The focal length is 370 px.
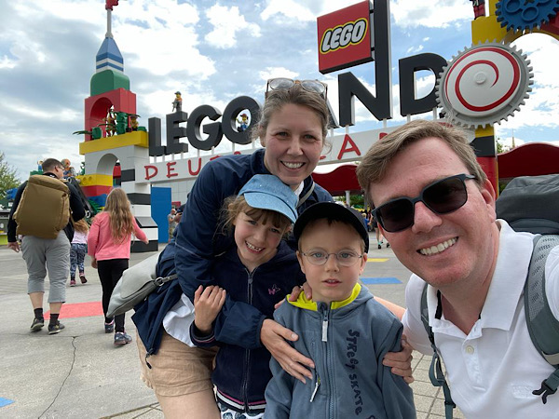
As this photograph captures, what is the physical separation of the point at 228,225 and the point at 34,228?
12.8 feet

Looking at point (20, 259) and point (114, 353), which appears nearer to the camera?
point (114, 353)

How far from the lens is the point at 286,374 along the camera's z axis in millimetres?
1569

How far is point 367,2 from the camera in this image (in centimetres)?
1300

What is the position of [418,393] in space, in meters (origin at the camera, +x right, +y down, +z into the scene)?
(1.07, 1.42, 2.81)

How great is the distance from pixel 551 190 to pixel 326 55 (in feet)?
46.9

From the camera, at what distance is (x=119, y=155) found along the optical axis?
57.4ft

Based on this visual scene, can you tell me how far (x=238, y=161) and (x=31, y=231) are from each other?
3879 mm

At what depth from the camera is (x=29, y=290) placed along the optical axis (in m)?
4.66

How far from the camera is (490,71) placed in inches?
276

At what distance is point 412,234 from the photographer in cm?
119

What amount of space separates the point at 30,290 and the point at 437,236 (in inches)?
203

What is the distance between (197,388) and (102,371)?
209cm

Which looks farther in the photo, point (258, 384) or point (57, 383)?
point (57, 383)

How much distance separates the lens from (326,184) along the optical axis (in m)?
16.5

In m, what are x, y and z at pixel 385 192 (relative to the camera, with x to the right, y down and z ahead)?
(0.37, -0.06, 1.26)

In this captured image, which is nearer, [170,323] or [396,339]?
[396,339]

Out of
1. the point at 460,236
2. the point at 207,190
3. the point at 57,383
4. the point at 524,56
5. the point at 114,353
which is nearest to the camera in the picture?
the point at 460,236

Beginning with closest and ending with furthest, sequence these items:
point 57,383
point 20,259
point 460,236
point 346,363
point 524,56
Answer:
point 460,236 → point 346,363 → point 57,383 → point 524,56 → point 20,259

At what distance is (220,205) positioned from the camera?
69.7 inches

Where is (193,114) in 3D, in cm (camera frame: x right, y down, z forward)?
(-384, -425, 1627)

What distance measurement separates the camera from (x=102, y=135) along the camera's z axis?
18172 millimetres

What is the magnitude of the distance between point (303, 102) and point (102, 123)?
1911cm
